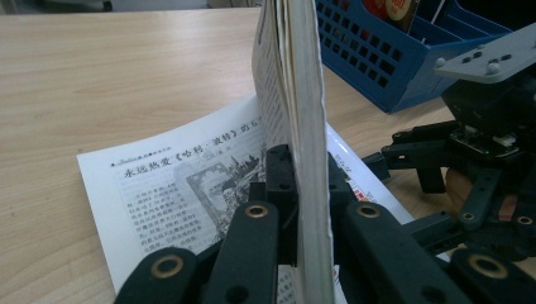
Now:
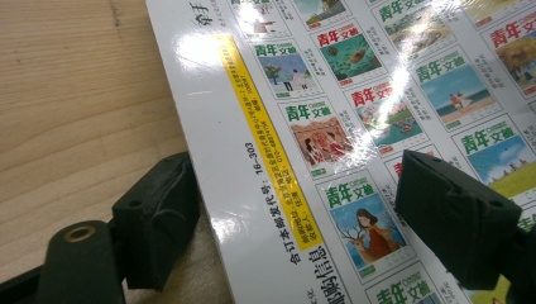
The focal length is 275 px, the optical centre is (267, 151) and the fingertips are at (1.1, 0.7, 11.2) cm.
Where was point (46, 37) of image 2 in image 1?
[33, 192]
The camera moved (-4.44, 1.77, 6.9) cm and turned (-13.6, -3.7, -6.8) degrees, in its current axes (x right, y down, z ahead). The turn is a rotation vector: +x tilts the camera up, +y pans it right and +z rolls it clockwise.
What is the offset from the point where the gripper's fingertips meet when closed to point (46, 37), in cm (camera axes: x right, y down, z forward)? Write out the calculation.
Same point in image 1: (33, 192)
Lens distortion: small
With the camera's turn undone = (33, 192) rotated by (13.6, 3.7, 6.8) degrees = (62, 100)
Parallax in y = 100 - 37 = 63 px
Pixels from centre = 100 - 151 = -51 px
Depth = (focal length * move down - pixels from centre * move ahead) / parallax = (275 * 1.77 - (-51) * 6.9) / 63 = (486.75 - (-351.9)) / 63 = 838.65 / 63 = 13.3 cm
Right of the camera = (x - centre x) * depth / focal length = (46 - 267) * 13.3 / 275 = -10.7 cm
Down from the camera = (y - centre y) * depth / focal length = (37 - 151) * 13.3 / 275 = -5.5 cm
Offset = (right, down, depth) - fingertips = (-10.7, -5.5, 13.3) - (1.1, 0.7, 11.2) = (-11.8, -6.2, 2.1) cm
Between the fingers? no
